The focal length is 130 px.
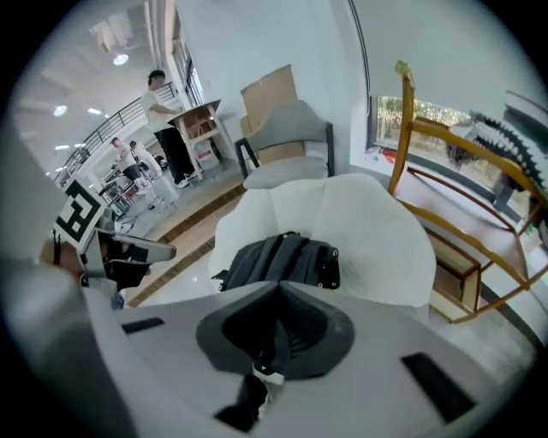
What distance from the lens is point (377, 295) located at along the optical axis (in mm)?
313

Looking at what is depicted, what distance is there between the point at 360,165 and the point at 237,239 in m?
0.768

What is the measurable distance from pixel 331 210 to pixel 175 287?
1241mm

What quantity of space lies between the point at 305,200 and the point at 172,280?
1.219 m

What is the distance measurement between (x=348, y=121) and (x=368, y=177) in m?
0.386

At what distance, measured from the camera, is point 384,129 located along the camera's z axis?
1.935 ft

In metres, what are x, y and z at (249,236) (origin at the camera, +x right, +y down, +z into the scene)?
(-0.132, 0.084, 0.608)

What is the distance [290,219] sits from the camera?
555 mm

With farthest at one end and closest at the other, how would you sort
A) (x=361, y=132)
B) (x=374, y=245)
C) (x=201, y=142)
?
(x=201, y=142)
(x=361, y=132)
(x=374, y=245)

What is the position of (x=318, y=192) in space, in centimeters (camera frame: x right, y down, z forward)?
(15.4, -9.9, 47.0)

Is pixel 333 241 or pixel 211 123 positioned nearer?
pixel 333 241

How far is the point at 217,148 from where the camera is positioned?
2085 mm

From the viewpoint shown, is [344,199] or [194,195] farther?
[194,195]

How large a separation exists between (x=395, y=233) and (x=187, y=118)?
2.053 meters

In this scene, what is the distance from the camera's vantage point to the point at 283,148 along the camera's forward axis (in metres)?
0.852

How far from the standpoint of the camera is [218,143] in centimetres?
188.0

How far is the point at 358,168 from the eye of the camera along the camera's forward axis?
627 millimetres

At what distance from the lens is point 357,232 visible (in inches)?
14.68

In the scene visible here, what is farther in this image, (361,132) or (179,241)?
(179,241)

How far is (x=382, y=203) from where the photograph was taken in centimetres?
32.2

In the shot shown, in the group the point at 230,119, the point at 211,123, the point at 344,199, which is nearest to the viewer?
the point at 344,199

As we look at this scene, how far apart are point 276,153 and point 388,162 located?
2.327 ft

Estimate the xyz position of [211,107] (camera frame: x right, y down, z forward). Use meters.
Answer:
(-0.687, -1.177, 1.019)
